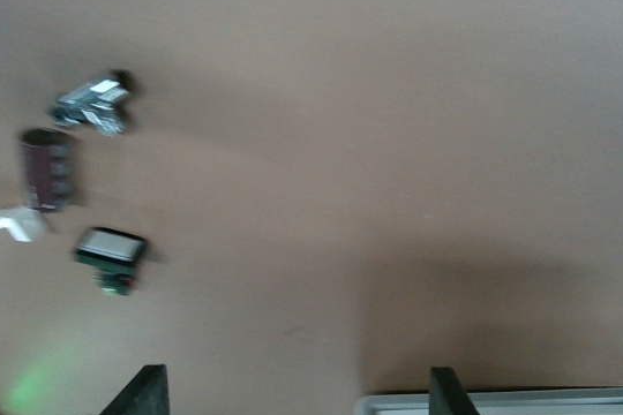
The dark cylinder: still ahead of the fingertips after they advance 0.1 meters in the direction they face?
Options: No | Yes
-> Yes
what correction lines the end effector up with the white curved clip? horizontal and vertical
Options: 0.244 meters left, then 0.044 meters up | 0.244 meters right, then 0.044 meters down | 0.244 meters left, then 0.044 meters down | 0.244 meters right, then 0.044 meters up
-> 0.244 meters left, then 0.044 meters up
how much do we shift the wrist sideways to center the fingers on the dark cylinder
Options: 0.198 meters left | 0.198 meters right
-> 0.198 meters left
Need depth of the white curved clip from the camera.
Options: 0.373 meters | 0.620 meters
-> 0.373 meters
